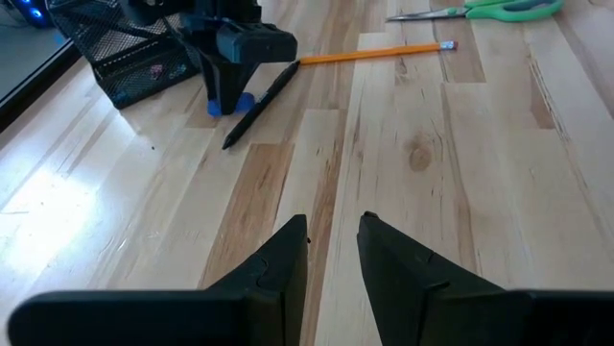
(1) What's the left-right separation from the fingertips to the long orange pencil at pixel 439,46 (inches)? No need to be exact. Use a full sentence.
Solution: Compared with the fingertips, the long orange pencil at pixel 439,46 sits off to the side by 5 inches right.
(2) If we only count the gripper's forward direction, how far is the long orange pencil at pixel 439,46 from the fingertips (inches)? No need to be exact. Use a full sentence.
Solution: The remaining forward travel before the fingers are even with the long orange pencil at pixel 439,46 is 11 inches.
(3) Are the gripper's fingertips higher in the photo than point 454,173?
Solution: No.
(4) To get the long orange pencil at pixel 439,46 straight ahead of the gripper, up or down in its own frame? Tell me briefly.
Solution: It's up in the gripper's frame.
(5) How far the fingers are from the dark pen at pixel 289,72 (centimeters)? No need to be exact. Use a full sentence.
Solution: The dark pen at pixel 289,72 is located 27 centimeters from the end effector's fingertips.
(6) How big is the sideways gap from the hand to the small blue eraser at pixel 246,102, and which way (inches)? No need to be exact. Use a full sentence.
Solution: The TCP must translate sideways to align with the small blue eraser at pixel 246,102, by 3 inches left.
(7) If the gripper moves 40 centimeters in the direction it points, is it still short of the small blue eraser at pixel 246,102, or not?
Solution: No
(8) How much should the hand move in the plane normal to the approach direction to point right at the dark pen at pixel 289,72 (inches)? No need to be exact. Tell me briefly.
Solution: Shift 1 inch left and 2 inches up.
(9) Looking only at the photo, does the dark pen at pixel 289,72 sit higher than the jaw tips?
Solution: Yes.
